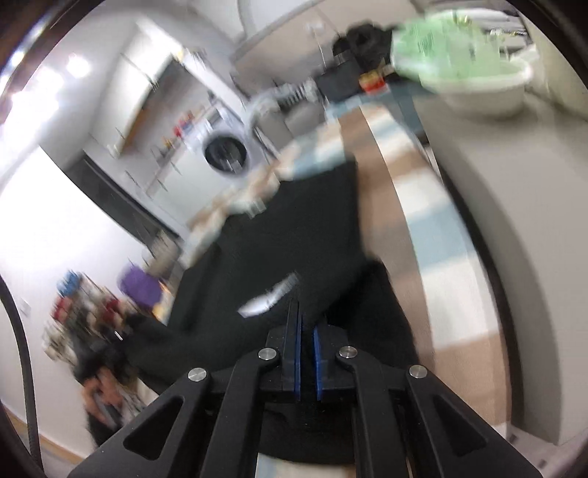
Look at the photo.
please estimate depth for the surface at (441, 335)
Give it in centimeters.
13.2 centimeters
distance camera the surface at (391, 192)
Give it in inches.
9.7 inches
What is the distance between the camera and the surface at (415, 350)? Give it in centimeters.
12.9 centimeters
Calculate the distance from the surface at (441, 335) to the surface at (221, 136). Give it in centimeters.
251.8 centimeters
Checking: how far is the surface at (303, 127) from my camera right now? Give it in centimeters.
171.3 centimeters
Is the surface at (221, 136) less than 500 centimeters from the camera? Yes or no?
yes
